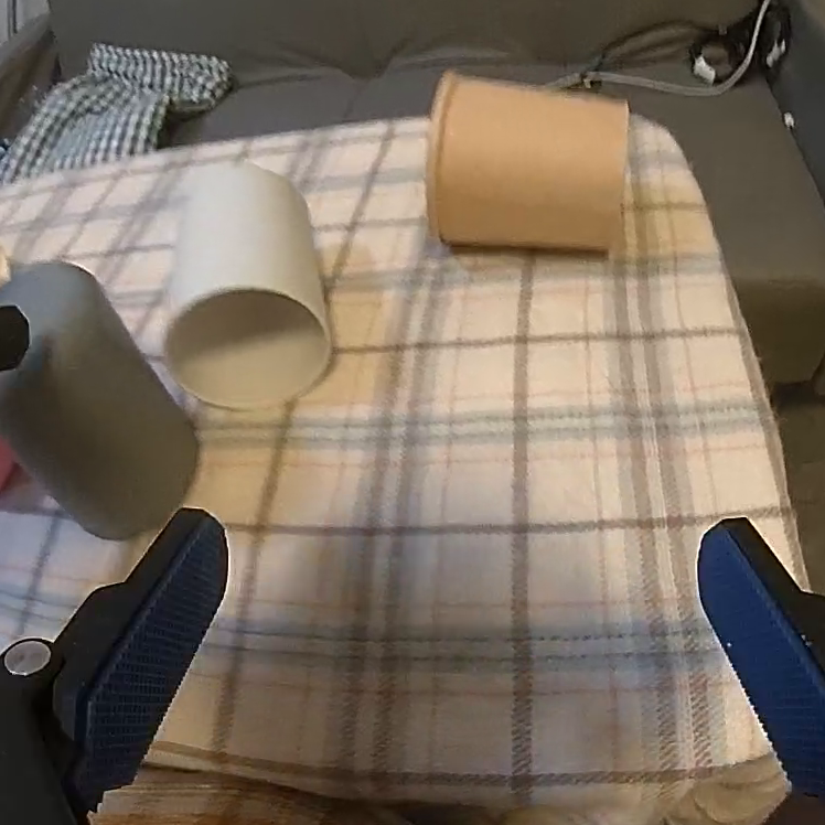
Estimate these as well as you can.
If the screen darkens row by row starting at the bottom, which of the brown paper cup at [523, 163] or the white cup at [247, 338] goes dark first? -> The white cup.
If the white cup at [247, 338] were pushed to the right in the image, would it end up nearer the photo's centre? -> Yes.
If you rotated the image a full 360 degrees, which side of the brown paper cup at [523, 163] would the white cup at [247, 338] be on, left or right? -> Left.
